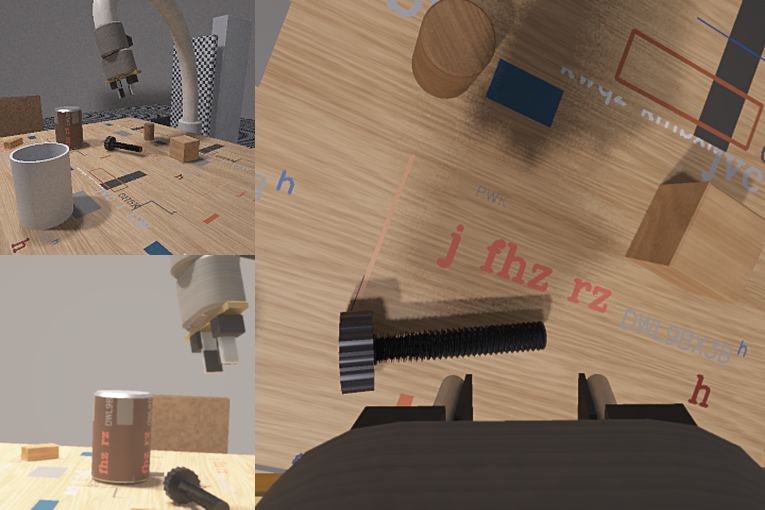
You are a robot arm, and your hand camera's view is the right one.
depth at the cylinder near [452, 47] = 8 inches
depth at the bolt near [422, 346] = 10 inches
depth at the block near [701, 239] = 10 inches
depth at point [712, 285] = 10 inches
depth at point [686, 58] = 12 inches
depth at point [540, 92] = 11 inches
point [416, 327] distance to camera = 11 inches
